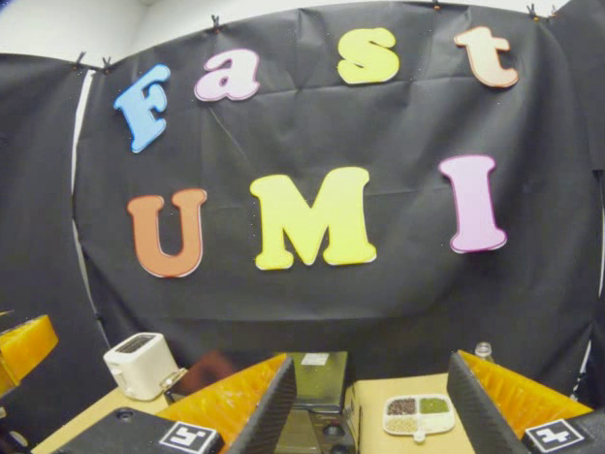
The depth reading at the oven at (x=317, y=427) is 40.8 centimetres.
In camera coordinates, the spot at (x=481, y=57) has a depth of 73.6 centimetres.
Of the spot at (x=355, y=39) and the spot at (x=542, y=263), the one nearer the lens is the spot at (x=542, y=263).
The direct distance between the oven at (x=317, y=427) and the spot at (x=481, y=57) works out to 117.2 centimetres.
